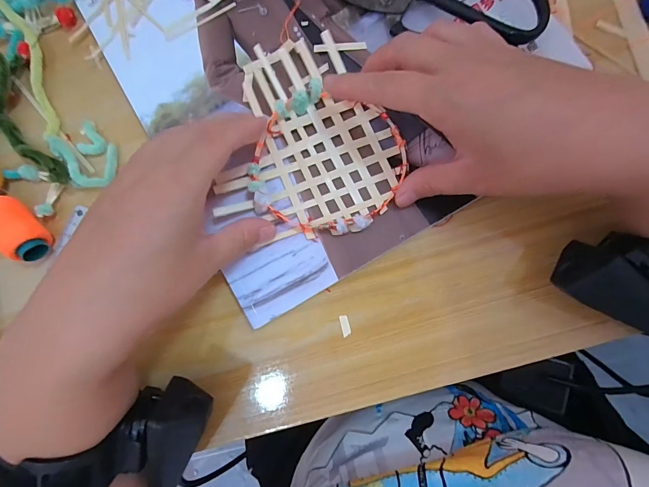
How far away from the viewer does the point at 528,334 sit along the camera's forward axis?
0.731 feet

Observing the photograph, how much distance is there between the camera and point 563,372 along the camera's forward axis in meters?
0.28

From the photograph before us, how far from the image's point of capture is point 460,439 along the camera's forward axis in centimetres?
25.2

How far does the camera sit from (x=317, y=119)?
0.785ft

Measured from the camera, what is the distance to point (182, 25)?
0.835 ft

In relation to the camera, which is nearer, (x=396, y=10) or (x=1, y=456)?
(x=1, y=456)

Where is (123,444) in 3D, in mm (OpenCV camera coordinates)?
(-114, 115, 189)

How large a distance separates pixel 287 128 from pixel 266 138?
17 millimetres

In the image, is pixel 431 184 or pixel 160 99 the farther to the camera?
pixel 160 99

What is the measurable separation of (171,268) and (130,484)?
14.8cm

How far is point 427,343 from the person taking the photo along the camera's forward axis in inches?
9.05

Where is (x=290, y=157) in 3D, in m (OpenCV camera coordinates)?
(-0.025, -0.062, 0.241)

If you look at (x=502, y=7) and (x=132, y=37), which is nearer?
(x=502, y=7)

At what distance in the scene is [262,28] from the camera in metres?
0.25

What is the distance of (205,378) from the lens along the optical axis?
0.24m

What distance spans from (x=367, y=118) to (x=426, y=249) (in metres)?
0.10

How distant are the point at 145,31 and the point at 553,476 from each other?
0.40 metres

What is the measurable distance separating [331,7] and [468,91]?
14.9 centimetres

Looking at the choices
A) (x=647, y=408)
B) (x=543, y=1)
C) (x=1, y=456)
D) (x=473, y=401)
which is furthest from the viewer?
(x=647, y=408)

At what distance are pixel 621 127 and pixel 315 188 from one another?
0.16 metres

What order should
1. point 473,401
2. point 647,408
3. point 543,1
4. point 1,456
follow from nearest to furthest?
1. point 1,456
2. point 543,1
3. point 473,401
4. point 647,408

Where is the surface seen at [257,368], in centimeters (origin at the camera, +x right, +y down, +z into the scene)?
(-4.8, 8.9, 23.7)

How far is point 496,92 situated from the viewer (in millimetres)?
154
